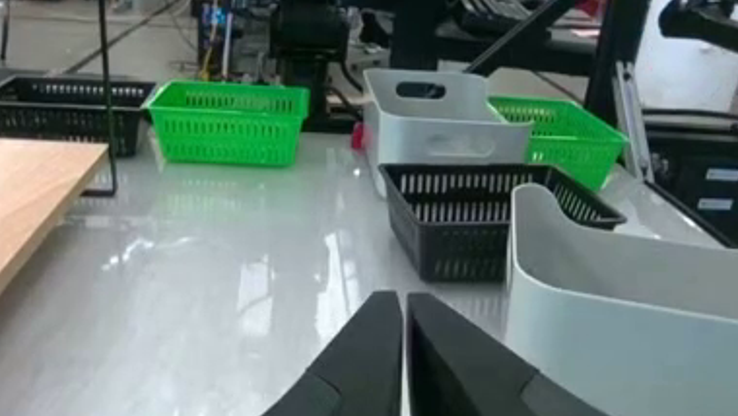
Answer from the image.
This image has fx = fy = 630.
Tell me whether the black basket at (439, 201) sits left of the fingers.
No
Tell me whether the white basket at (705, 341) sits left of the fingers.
No
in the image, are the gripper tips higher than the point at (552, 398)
Yes
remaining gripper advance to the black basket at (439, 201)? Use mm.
398 mm
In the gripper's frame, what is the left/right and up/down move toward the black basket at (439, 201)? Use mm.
Right 66 mm and down 118 mm
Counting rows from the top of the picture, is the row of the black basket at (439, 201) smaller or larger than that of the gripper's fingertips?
Smaller
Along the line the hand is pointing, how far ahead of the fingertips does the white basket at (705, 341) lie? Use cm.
15.1 cm
